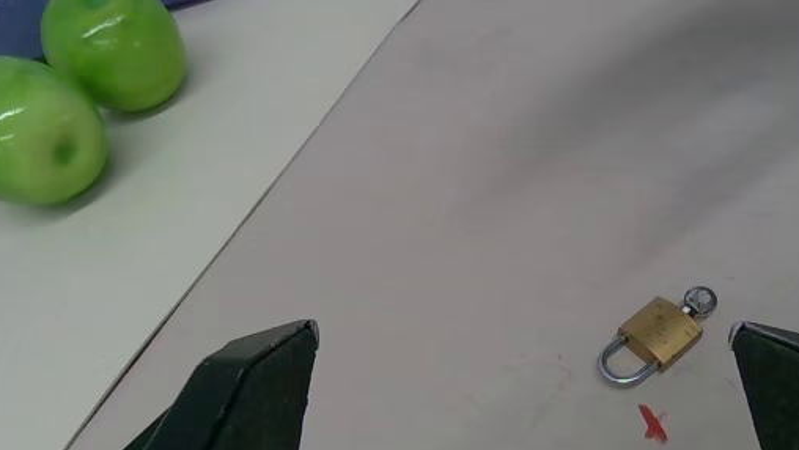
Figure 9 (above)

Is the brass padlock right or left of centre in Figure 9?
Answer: right
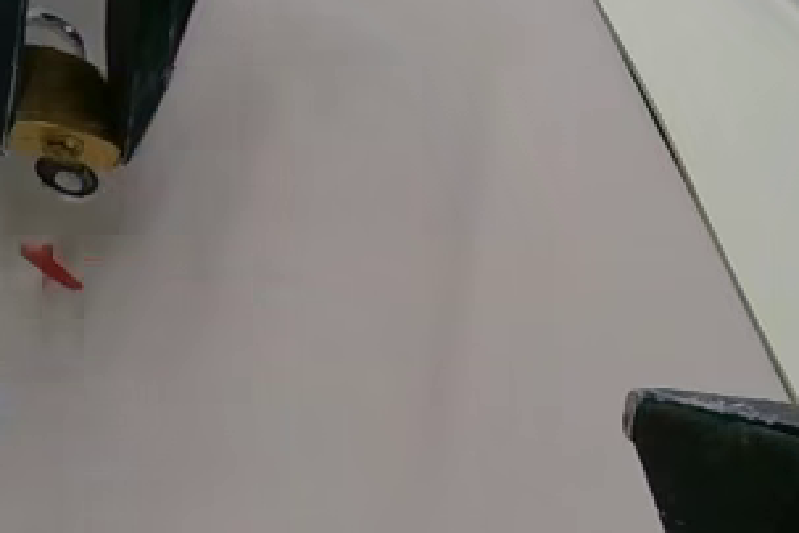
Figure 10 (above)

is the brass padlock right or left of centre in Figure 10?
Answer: left
